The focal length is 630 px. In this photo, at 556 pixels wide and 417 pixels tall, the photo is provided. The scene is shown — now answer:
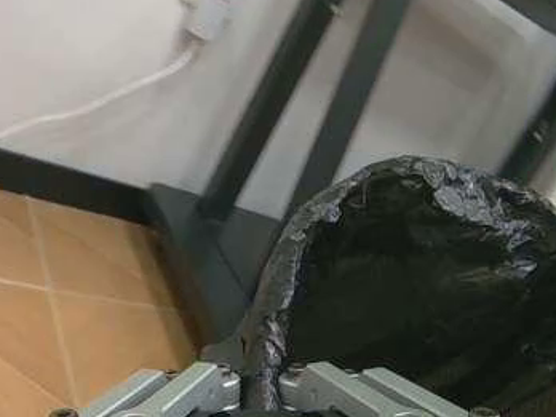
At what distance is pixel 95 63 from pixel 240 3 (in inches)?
8.85

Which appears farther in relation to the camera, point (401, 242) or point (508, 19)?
point (508, 19)

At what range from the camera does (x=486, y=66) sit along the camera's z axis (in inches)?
46.14

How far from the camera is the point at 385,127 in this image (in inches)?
44.96

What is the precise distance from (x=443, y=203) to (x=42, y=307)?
1.846 feet

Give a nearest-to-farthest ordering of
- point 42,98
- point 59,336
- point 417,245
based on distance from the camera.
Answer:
point 417,245 → point 59,336 → point 42,98

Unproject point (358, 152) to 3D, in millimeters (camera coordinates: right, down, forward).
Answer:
(141, -100, 1144)

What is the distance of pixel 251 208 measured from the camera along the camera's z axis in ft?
3.597

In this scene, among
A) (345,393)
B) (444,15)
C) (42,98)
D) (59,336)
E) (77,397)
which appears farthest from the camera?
(444,15)

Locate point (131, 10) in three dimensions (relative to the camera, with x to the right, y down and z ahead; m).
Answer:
(-0.198, -0.268, 0.838)

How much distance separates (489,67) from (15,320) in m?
0.926

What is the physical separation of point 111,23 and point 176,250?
32.0 cm

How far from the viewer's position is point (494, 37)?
1.147 meters

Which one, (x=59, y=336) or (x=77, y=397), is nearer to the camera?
(x=77, y=397)

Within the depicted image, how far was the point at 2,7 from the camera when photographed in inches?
30.01

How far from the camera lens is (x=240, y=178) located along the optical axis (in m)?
0.904

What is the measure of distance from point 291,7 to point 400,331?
2.510 ft

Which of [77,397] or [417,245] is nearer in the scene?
[417,245]

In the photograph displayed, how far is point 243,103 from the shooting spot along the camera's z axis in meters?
0.988

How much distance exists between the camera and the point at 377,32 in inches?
28.17

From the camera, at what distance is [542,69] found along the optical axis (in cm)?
123.5

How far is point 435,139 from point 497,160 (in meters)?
0.185

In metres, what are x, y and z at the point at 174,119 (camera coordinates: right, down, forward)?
(-0.157, -0.135, 0.945)
